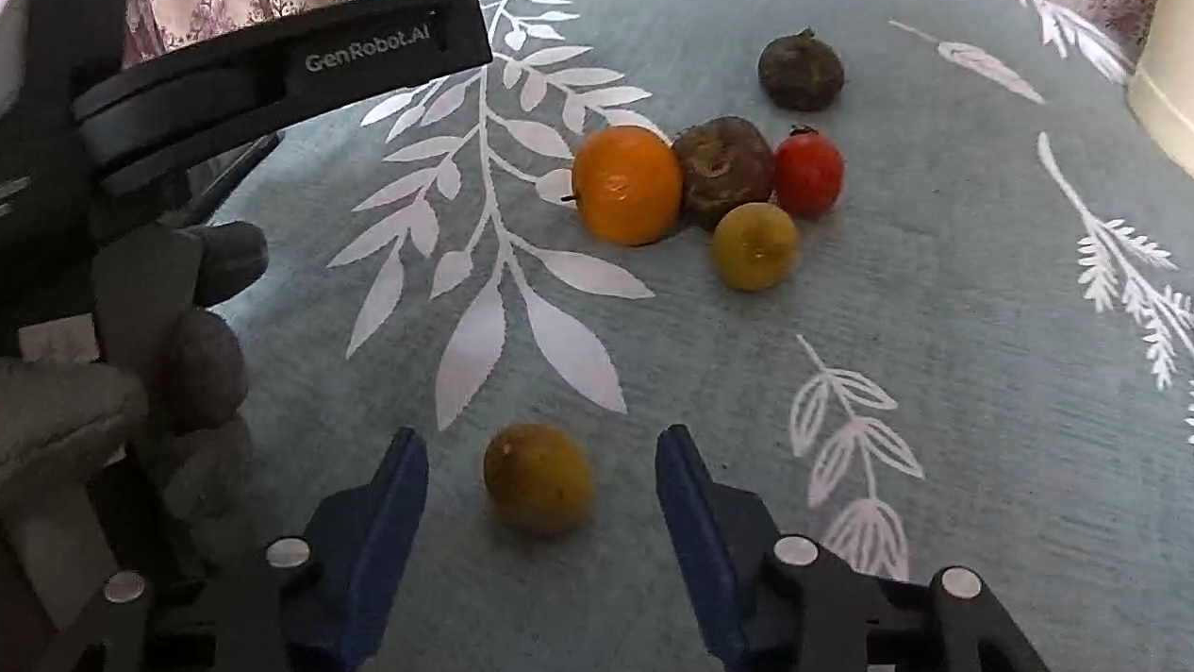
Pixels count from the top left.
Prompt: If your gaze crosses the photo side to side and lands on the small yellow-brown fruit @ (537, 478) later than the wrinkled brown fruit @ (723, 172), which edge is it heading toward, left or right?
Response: left

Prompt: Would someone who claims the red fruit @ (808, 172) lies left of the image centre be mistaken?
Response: yes

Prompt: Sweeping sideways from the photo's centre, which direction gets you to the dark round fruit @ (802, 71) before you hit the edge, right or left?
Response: right

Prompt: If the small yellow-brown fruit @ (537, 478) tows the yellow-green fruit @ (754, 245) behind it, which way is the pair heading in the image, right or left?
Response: left

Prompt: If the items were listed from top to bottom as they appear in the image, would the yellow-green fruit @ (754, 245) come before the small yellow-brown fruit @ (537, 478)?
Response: yes

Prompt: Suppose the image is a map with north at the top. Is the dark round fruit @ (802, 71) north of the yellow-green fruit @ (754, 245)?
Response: yes

